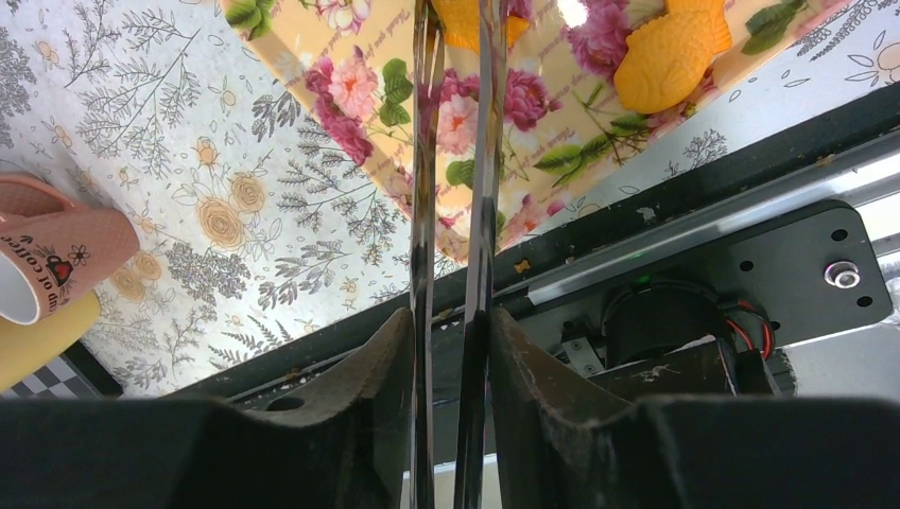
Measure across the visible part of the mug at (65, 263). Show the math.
Real span: about 6.3 cm
Edge pixels: (54, 214), (74, 298)
Span in pixels = sqrt((74 - 54)^2 + (298 - 214)^2) = 86 px
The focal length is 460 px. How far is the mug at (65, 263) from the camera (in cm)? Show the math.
Depth = focal length * real span / span in pixels = 460 * 6.3 / 86 = 33.7 cm
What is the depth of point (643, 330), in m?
0.216
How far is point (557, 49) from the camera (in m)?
0.219
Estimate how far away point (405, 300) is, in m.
0.327
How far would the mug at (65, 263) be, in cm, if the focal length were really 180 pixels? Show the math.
Depth = focal length * real span / span in pixels = 180 * 6.3 / 86 = 13.2 cm
